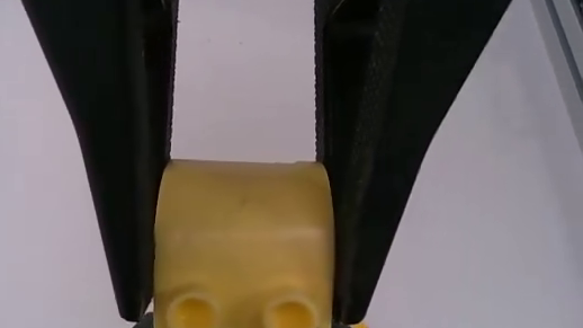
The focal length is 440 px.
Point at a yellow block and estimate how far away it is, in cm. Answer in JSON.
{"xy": [244, 287], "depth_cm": 7.7}
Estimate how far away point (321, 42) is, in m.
0.10
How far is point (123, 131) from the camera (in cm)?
6.1
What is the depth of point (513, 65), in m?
0.40
